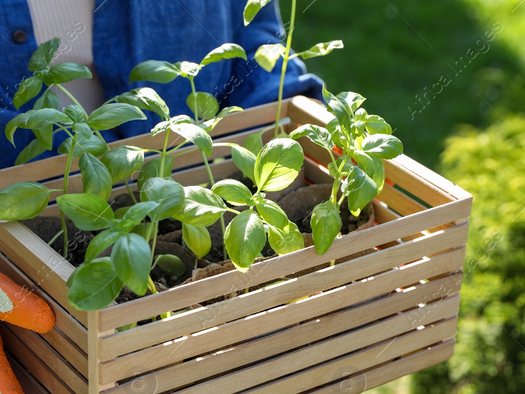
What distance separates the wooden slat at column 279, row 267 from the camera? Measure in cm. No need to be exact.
Somewhere near 98cm.
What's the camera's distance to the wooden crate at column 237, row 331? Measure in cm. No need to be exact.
Roughly 99cm.
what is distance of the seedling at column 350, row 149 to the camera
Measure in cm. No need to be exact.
The depth is 104cm.
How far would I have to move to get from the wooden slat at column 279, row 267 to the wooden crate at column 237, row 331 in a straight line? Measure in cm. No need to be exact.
It's about 7cm.
